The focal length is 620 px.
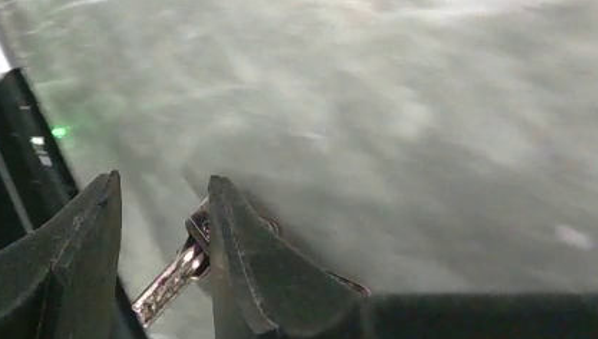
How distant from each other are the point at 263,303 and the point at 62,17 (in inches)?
5.24

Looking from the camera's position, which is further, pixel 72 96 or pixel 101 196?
pixel 72 96

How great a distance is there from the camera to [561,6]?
0.112 metres

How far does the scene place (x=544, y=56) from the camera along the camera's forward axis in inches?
4.53

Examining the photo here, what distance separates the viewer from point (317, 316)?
0.238ft

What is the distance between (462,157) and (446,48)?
0.069 feet

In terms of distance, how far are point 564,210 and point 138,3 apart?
109 mm

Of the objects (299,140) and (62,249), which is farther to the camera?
(299,140)

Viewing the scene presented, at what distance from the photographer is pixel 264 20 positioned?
140 mm

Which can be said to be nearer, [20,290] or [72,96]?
[20,290]

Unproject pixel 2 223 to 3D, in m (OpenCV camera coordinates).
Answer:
(-0.095, 0.018, 0.189)

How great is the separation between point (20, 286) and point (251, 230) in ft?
0.132

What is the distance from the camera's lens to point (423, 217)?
133 mm

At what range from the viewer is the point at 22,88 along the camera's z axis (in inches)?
7.43

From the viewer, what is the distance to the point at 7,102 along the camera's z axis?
0.191m

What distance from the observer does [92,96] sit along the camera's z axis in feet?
0.572

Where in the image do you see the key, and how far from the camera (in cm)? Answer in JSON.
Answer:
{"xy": [171, 277], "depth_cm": 17.2}

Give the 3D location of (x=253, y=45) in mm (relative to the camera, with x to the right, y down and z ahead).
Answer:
(-11, -29, 143)
